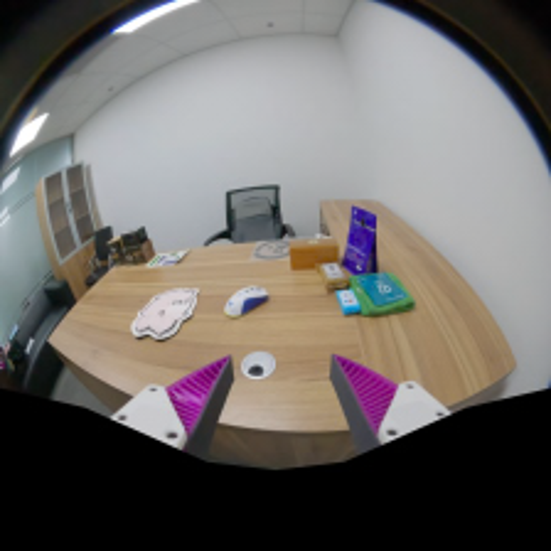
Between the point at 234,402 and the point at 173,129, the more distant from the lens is the point at 173,129.
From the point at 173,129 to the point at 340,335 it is two hundred thirty-five centimetres.
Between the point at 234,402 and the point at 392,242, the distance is eighty-two centimetres.
